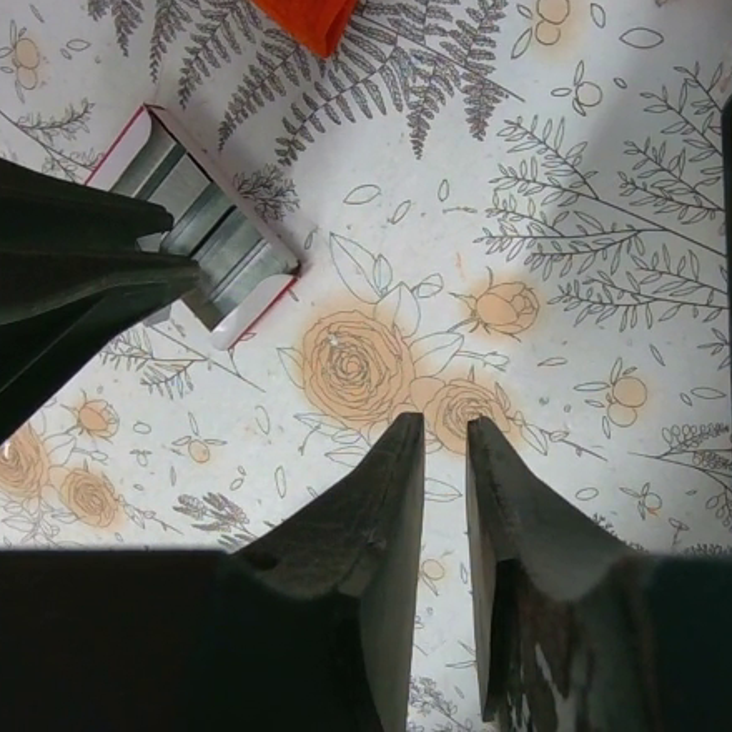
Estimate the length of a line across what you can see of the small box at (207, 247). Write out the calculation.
Actual size ≈ 7.1 cm
Endpoints: (115, 141), (264, 312)
Size in the image = √((264 - 115)² + (312 - 141)²) = 227 px
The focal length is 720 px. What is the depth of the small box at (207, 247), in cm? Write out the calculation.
Depth = focal length × actual size / size in the image = 720 × 7.1 / 227 = 22.5 cm
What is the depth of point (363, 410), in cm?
24.4
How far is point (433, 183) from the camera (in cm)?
21.2
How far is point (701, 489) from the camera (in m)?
0.22
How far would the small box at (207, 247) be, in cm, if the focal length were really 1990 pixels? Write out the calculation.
Depth = focal length × actual size / size in the image = 1990 × 7.1 / 227 = 62.2 cm
